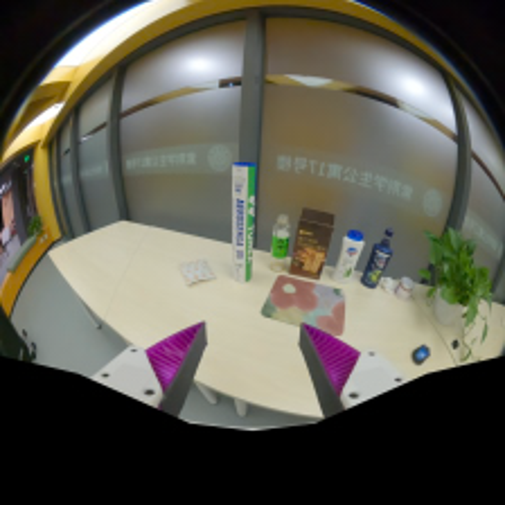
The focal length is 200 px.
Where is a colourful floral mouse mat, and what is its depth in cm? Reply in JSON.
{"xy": [303, 298], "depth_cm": 61.4}
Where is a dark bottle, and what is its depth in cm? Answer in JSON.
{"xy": [377, 260], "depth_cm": 59.6}
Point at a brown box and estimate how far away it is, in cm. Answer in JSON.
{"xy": [312, 242], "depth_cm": 62.9}
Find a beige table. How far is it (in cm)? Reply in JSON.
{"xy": [136, 282], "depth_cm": 63.6}
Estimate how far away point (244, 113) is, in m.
0.604
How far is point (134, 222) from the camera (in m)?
1.219
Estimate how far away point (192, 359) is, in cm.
11.3
